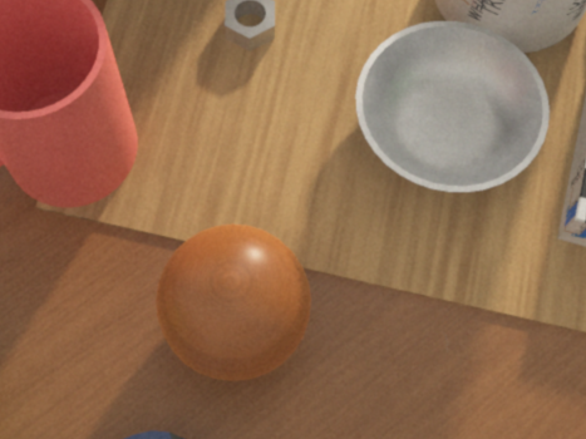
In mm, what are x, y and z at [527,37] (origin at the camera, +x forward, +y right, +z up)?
(455, 116, 90)

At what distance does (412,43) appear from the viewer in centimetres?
45.6

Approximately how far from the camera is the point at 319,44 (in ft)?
1.557

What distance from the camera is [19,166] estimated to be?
0.396 m

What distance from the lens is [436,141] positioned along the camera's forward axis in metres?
0.454

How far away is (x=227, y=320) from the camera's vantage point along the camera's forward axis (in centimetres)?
36.2

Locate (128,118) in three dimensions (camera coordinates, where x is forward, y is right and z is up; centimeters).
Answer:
(42.1, -7.7, 4.7)

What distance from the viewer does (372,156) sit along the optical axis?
454mm

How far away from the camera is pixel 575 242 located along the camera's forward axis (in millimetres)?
441

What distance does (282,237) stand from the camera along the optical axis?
1.439ft
